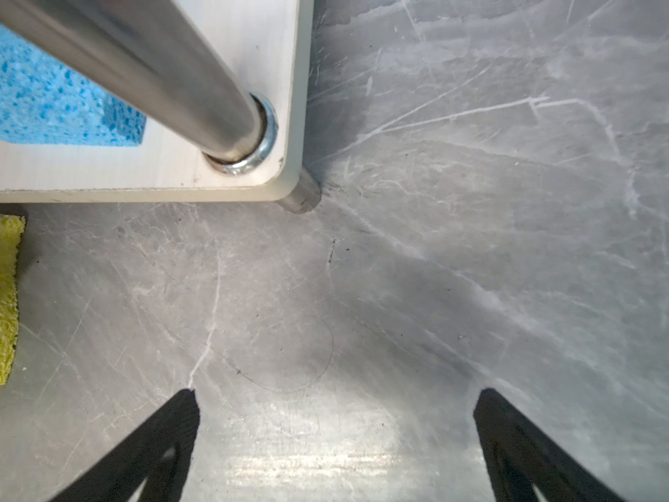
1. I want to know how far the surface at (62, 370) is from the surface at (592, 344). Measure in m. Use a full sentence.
Measured in 3D, the distance from the surface at (62, 370) to the surface at (592, 344) is 0.307 m.
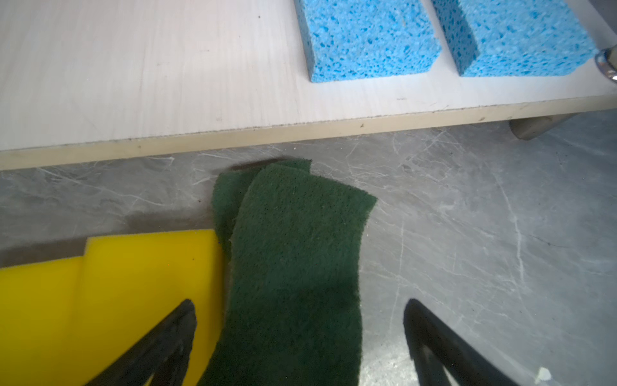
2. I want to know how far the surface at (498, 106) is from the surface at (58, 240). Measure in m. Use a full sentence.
Measured in 3D, the distance from the surface at (498, 106) to the surface at (58, 240) is 0.301 m.
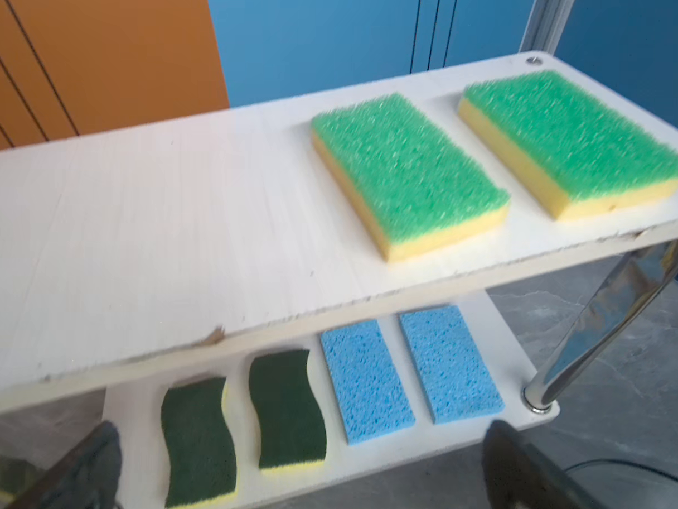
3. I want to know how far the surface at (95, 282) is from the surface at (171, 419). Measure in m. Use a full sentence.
Measured in 3D, the distance from the surface at (95, 282) to the surface at (171, 419) is 0.266 m.
